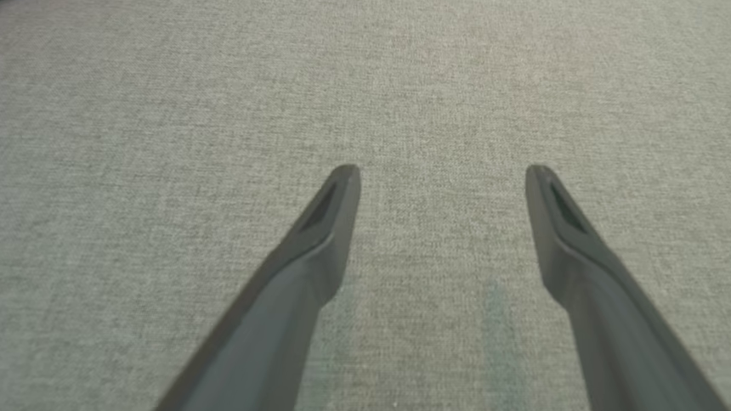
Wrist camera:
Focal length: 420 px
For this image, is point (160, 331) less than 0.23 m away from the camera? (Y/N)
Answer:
Y
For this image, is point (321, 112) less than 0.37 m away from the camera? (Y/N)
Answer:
Y
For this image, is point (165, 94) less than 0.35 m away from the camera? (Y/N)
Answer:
Y
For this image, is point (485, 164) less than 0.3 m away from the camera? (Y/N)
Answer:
Y
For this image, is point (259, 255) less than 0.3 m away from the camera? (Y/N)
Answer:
Y
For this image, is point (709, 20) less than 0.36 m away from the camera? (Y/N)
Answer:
Y
